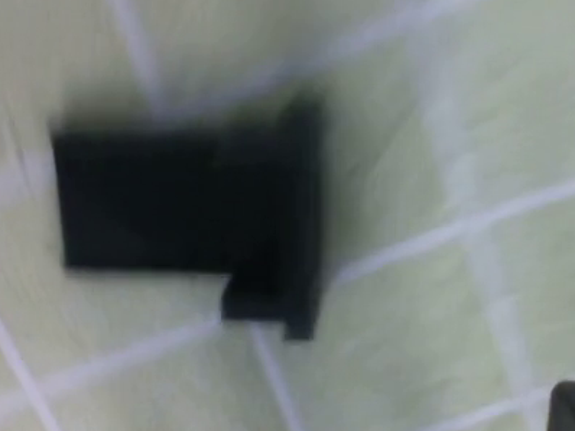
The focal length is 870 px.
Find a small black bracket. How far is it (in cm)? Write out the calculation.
Position in the image: (185, 207)
Opposite edges: (61, 216), (324, 216)
Size in pixels = 324 - 61 = 263 px
Actual size ≈ 5.3 cm
Distance from the camera = focal length × actual size / size in pixels = 870 × 5.3 / 263 = 17.5 cm
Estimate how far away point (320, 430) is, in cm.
19.7
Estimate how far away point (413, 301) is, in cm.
18.8
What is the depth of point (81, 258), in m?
0.18
